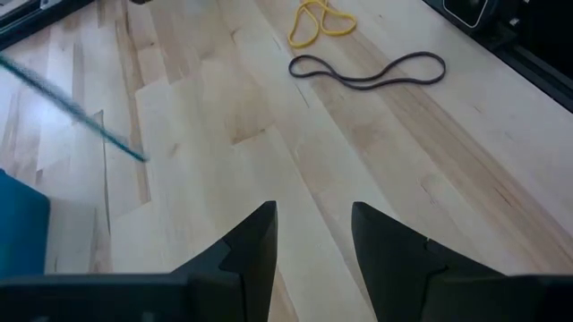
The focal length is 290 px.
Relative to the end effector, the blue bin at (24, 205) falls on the left.
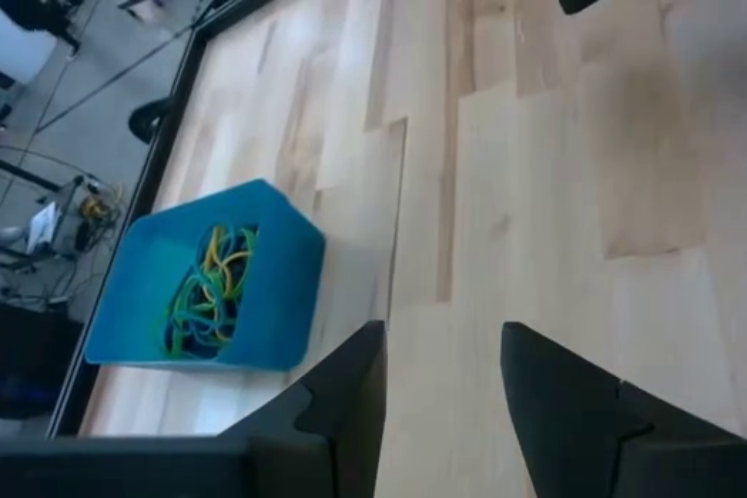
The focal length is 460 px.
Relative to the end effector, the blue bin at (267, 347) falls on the left.
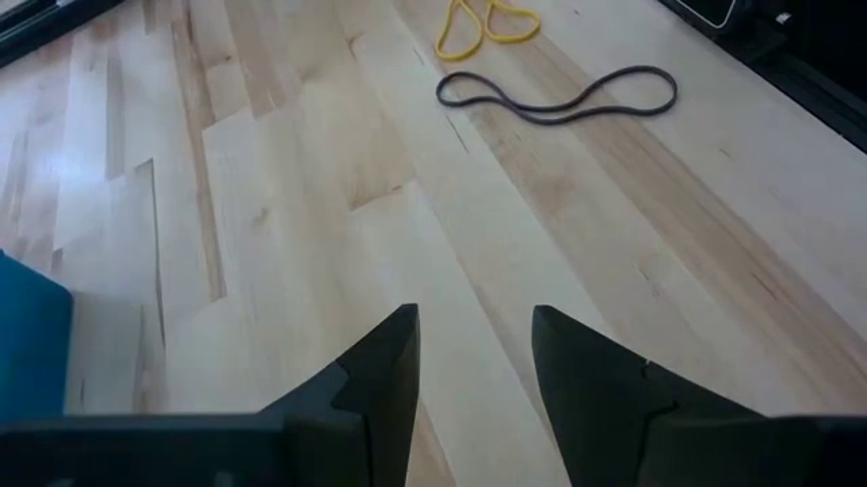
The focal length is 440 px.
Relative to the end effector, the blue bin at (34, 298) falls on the left.
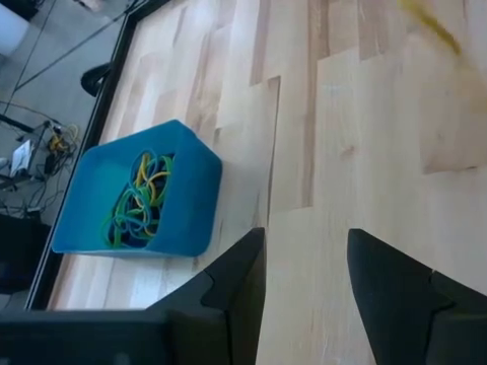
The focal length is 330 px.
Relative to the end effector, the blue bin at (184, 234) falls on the left.
